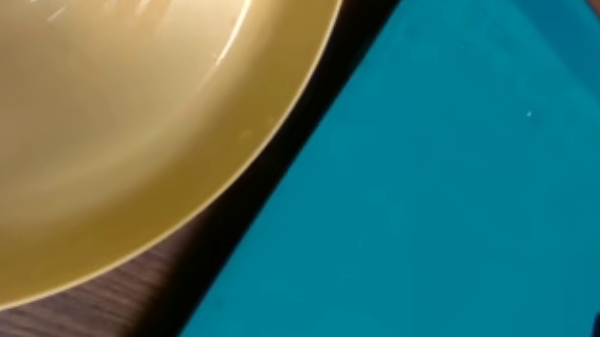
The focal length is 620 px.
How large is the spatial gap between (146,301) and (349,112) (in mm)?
91

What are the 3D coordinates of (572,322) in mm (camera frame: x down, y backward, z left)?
(84, -354, -150)

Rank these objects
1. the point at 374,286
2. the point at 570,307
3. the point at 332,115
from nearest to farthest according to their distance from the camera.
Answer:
1. the point at 332,115
2. the point at 374,286
3. the point at 570,307

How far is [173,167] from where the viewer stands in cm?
16.8

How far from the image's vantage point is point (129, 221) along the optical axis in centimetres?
16.3

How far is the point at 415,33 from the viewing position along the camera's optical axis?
0.216 metres

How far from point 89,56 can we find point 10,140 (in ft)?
0.096

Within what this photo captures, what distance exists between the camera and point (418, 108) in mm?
231

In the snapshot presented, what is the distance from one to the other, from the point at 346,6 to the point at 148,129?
77mm

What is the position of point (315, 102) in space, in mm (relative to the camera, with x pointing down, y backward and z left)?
(-22, -207, -5)

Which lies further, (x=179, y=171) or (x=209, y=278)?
(x=209, y=278)

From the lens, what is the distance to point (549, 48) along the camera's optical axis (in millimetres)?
258

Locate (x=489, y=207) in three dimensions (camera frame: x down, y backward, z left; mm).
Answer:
(16, -276, -83)

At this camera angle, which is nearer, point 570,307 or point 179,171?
point 179,171

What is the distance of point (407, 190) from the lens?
0.244m

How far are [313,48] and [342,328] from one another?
13.4cm

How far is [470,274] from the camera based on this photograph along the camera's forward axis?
11.26 inches

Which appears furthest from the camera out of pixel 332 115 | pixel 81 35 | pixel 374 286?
pixel 374 286

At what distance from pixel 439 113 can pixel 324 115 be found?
0.056m

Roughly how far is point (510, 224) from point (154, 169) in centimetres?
18.3

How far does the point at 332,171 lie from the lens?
0.721 feet

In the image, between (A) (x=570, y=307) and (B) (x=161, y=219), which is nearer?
(B) (x=161, y=219)

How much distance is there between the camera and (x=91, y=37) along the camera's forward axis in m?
0.159
